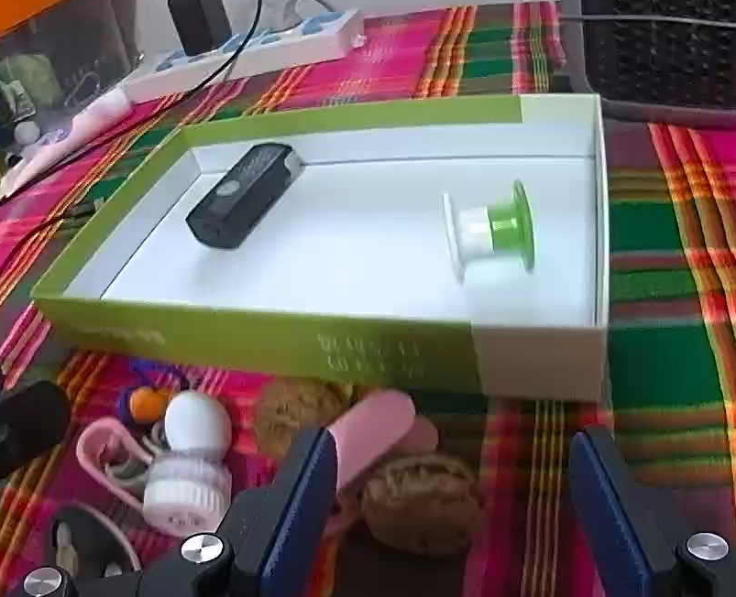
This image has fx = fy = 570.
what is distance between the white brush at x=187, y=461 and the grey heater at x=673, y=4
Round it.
28 cm
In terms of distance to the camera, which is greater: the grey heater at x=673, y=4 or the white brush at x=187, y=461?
the grey heater
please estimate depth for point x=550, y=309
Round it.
19 cm
